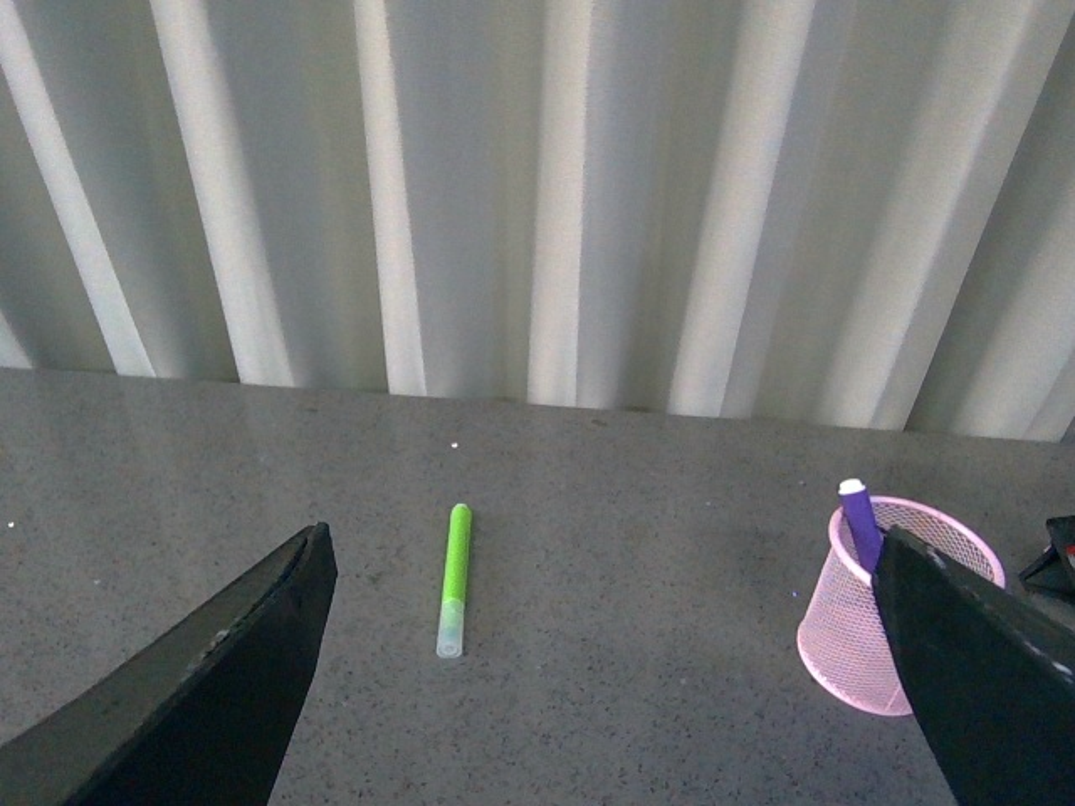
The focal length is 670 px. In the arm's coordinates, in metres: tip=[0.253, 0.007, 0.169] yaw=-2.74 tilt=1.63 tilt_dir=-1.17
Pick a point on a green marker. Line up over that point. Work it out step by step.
Green marker: at (450, 580)
Spot straight below the gripper: below the picture
Error right in the picture ≈ -0.059 m
Error up in the picture ≈ 0.277 m
Picture right, in the arm's axes = (cos(yaw), sin(yaw)) = (cos(-2.74), sin(-2.74)) = (-0.920, -0.391)
Picture up, in the arm's axes = (-sin(yaw), cos(yaw)) = (0.391, -0.920)
Move = error right * picture right + error up * picture up = -0.059 * (-0.920, -0.391) + 0.277 * (0.391, -0.920) = (0.163, -0.232) m
New position = tip + move = (0.253, 0.007) + (0.163, -0.232) = (0.416, -0.225) m
Distance to move = sqrt(0.163^2 + (-0.232)^2) = 0.284 m
Lined up to begin with (within 0.02 m)? 0.284 >= 0.02, so no
